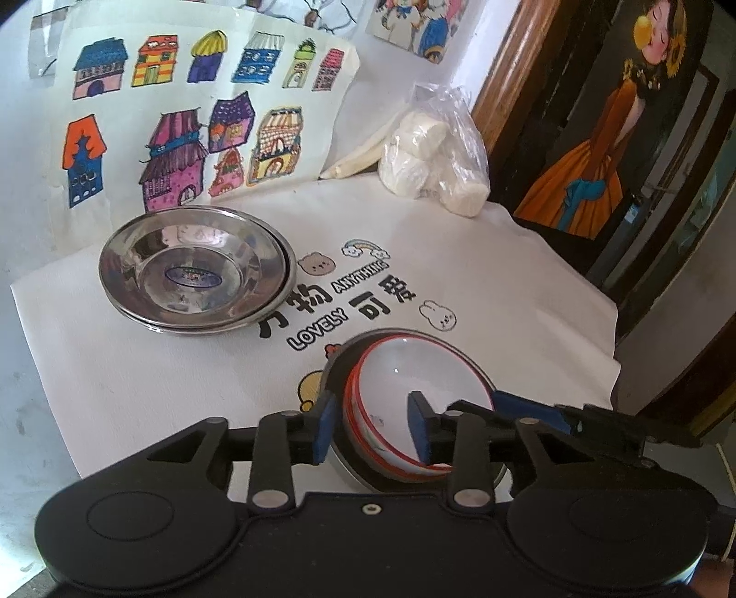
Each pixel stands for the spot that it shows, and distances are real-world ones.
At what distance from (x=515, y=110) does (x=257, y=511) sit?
803 millimetres

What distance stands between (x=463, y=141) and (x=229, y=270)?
40.4 centimetres

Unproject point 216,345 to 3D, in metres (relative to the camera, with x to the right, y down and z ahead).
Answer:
(-0.115, 0.021, 0.237)

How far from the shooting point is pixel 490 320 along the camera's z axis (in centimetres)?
37.7

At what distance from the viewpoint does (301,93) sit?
13.86 inches

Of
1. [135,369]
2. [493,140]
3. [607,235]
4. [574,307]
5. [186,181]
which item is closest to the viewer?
[135,369]

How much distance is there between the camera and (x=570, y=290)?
0.526 meters

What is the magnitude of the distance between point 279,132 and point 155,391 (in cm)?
33.2

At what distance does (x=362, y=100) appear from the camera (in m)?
0.448

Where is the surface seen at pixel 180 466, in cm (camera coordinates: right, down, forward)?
(-4.3, 3.4, 6.4)

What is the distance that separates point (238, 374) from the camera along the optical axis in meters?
0.228

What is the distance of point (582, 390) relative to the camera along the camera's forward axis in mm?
342

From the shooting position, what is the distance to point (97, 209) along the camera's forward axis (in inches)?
9.19

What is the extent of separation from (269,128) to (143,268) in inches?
8.90

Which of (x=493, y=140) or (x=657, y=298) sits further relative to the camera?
(x=657, y=298)

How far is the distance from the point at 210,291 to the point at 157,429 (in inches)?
4.86

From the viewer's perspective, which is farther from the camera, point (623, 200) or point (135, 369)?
point (623, 200)

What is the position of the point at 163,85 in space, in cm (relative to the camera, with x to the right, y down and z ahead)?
(-18.3, -20.5, 21.0)

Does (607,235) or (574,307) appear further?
(607,235)

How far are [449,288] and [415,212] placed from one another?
0.183 meters

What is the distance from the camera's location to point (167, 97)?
22.3 cm

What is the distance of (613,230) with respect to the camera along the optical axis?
1273 mm

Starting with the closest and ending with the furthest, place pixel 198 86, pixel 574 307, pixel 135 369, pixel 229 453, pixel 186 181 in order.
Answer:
1. pixel 229 453
2. pixel 135 369
3. pixel 198 86
4. pixel 186 181
5. pixel 574 307
